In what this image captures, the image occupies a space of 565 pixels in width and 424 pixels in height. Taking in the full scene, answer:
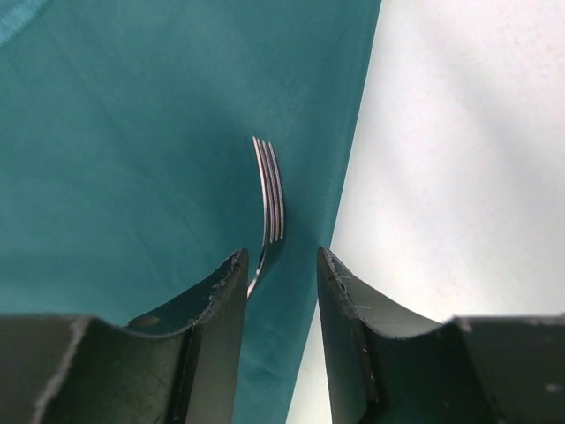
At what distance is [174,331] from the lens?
6.0 cm

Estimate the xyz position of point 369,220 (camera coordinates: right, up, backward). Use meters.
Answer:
(0.041, -0.003, -0.167)

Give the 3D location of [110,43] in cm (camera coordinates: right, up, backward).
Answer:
(-8.8, 8.6, -17.2)

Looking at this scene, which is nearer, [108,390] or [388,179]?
[108,390]

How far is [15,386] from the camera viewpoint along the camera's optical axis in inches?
1.21

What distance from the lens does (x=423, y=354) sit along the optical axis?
0.045 metres

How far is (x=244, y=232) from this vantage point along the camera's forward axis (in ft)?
0.569

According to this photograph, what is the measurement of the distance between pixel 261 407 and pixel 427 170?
14.7cm

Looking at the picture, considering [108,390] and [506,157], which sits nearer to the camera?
[108,390]

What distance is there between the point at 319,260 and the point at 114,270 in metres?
0.115

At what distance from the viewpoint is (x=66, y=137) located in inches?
7.08

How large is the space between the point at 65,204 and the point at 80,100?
5.5 centimetres

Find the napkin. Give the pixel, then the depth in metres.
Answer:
(132, 176), 0.178 metres

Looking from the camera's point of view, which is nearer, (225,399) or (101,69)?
(225,399)

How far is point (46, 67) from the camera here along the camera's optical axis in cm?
17.7

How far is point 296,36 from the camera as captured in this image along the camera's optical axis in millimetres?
161

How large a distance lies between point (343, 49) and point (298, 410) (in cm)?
18.2

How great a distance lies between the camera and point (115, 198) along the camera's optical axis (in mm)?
180

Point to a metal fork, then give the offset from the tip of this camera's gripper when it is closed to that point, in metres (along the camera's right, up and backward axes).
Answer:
(270, 191), offset (-0.005, 0.029, -0.018)
